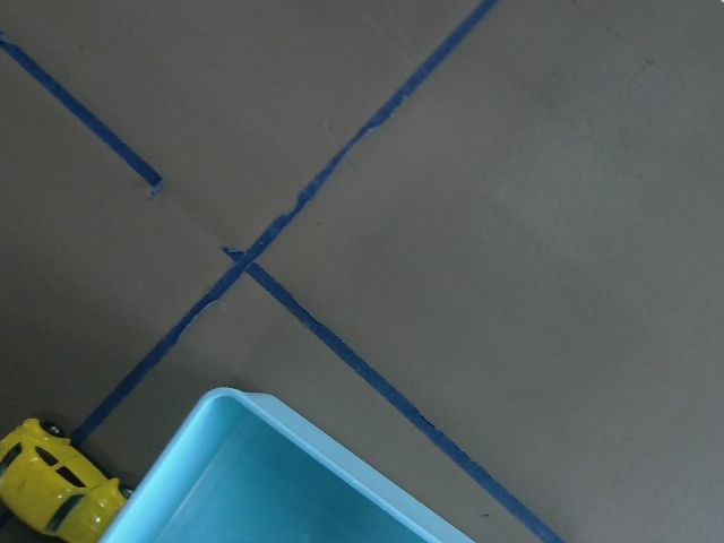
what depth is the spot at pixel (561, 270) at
Roughly 15.1 in from the viewpoint.
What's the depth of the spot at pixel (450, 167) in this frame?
Depth: 15.6 in.
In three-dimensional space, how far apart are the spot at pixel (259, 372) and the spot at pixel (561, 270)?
Just about 9.1 in.
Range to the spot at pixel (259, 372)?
That's 14.8 in.
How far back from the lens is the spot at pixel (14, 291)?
15.3 in.
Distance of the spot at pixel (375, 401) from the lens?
14.7 in from the camera.
